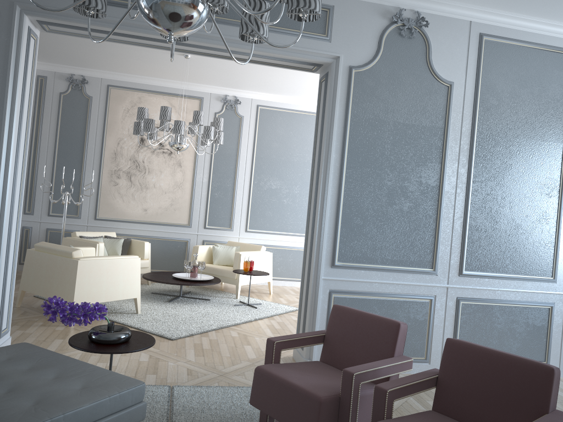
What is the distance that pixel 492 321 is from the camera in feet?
12.2

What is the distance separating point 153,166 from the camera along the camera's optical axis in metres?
6.73

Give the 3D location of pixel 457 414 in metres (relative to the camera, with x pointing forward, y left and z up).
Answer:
(2.01, -0.73, -0.87)

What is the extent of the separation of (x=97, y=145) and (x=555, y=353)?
573 centimetres

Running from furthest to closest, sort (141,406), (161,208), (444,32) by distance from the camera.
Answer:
(161,208), (444,32), (141,406)

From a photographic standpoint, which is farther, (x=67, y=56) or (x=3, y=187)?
(x=67, y=56)

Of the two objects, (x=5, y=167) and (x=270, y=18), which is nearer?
(x=5, y=167)

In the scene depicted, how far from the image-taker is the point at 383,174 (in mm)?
3531

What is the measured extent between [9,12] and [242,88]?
3947 mm

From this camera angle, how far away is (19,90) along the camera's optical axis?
3.07m

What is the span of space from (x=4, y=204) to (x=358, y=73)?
2501mm

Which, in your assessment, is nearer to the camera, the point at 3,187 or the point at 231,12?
the point at 3,187

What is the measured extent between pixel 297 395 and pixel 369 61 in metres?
2.38

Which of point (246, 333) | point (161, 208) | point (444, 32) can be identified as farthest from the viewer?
point (161, 208)

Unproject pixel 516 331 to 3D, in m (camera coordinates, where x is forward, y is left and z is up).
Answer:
(3.76, -1.81, -1.00)

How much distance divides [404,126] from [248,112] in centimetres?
376

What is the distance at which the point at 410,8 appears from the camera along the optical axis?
3564mm

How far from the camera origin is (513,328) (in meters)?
3.76

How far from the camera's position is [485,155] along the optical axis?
3697 mm

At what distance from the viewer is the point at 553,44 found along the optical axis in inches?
150

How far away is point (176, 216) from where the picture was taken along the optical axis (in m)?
6.80

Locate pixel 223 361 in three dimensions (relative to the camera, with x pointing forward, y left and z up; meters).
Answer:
(3.48, 0.41, -1.13)

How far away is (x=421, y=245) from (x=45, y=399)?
8.73ft
